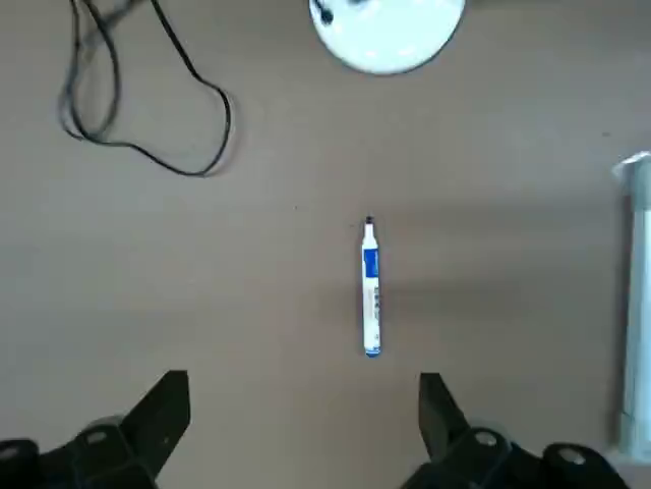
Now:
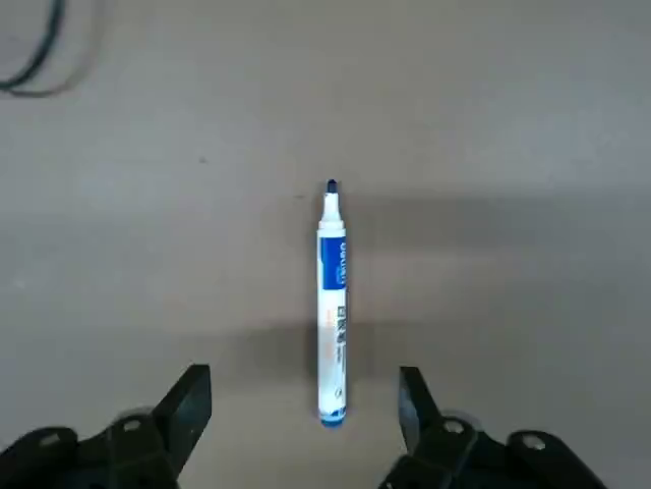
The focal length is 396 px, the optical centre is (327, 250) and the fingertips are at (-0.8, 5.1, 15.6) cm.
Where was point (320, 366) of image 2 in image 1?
[365, 321]
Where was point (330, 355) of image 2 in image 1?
[370, 314]
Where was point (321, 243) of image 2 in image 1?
[364, 252]
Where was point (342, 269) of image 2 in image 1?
[376, 266]
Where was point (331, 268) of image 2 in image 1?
[369, 265]
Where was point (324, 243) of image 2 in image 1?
[366, 252]
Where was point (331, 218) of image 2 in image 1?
[369, 238]
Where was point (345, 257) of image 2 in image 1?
[378, 259]
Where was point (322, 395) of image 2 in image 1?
[366, 338]
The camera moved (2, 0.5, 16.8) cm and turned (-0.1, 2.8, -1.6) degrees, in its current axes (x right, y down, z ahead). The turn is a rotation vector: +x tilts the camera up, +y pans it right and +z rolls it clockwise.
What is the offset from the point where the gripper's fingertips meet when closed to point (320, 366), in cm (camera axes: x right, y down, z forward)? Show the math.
Match in image 1: (365, 321)
Lens distortion: small
Without the rotation = (365, 321) rotated by (0.1, -2.8, 1.6) degrees = (344, 321)
Disparity in y = 321 − 366 = -45 px
Pixels from centre = 321 − 250 = 71 px
Depth = (focal length × move down − pixels from centre × move ahead) ÷ disparity = (396 × 0.5 − 71 × 16.8) ÷ (-45) = (198 − 1192.8) ÷ (-45) = -994.8 ÷ (-45) = 22.1 cm
Right of the camera = (x − centre x) × depth ÷ focal length = (320 − 327) × 22.1 ÷ 396 = -0.4 cm
Down from the camera = (y − centre y) × depth ÷ focal length = (366 − 250) × 22.1 ÷ 396 = 6.5 cm
From the fingertips = (right, down, depth) − fingertips = (-0.4, 6.5, 22.1) − (-0.8, 5.1, 15.6) = (0.4, 1.4, 6.5) cm
Is that point where the fingertips would close? no
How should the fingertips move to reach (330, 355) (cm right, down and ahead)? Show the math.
Match in image 1: (370, 314)
Lens distortion: small
Without the rotation = (370, 314) rotated by (0.1, -2.8, 1.6) degrees = (349, 314)
Disparity in y = 314 − 355 = -41 px
Pixels from centre = 314 − 250 = 64 px
Depth = (focal length × move down − pixels from centre × move ahead) ÷ disparity = (396 × 0.5 − 64 × 16.8) ÷ (-41) = (198 − 1075.2) ÷ (-41) = -877.2 ÷ (-41) = 21.4 cm
Right of the camera = (x − centre x) × depth ÷ focal length = (330 − 327) × 21.4 ÷ 396 = 0.2 cm
Down from the camera = (y − centre y) × depth ÷ focal length = (355 − 250) × 21.4 ÷ 396 = 5.7 cm
From the fingertips = (right, down, depth) − fingertips = (0.2, 5.7, 21.4) − (-0.8, 5.1, 15.6) = (1.0, 0.6, 5.8) cm
Is that point where the fingertips would close? no
